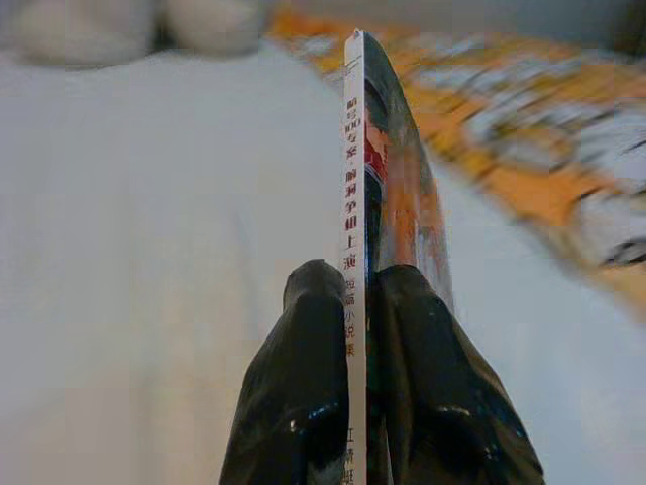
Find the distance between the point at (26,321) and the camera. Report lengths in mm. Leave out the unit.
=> 293
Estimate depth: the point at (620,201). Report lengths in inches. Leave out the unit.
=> 17.1
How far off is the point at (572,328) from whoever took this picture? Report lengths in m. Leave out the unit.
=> 0.317
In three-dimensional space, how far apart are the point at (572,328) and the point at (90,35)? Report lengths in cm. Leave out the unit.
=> 97.7
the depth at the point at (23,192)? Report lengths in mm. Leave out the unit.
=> 427
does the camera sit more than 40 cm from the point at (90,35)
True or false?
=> true
